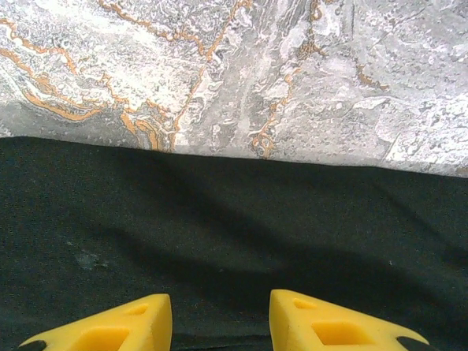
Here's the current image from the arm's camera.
To aim at the black fabric at pixel column 78, row 230, where should the TCP go, across and up or down? 6.0 centimetres left, then 0.0 centimetres up.
The black fabric at pixel column 78, row 230: how far in front of the fingers, along the direction the hand points? 4.1 centimetres.
